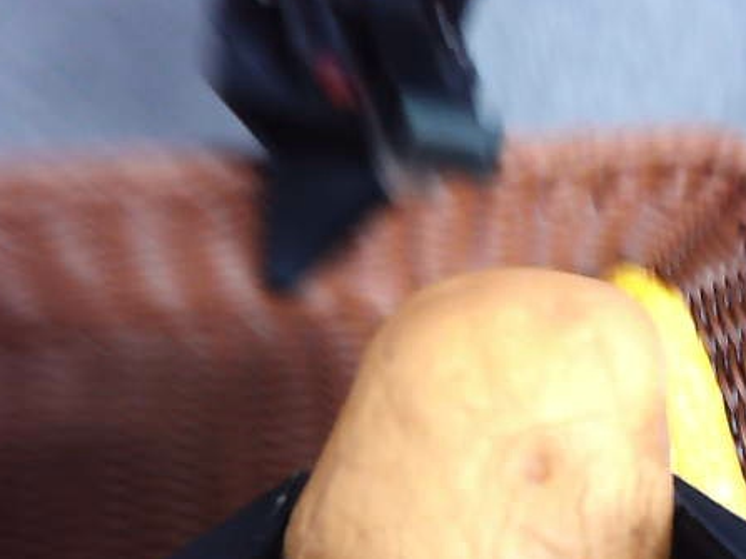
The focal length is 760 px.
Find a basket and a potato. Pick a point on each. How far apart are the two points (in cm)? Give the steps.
Basket: at (126, 384), depth ≈ 26.2 cm
Potato: at (478, 534), depth ≈ 9.4 cm
Offset across the image ≈ 12.1 cm
Depth offset = 26.2 - 9.4 = 16.8 cm
Distance = sqrt(offset across the image^2 + depth offset^2) = sqrt(12.1^2 + 16.8^2) = 20.7 cm
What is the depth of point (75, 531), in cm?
24.3
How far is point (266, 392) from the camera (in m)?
0.26
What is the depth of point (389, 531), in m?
0.10
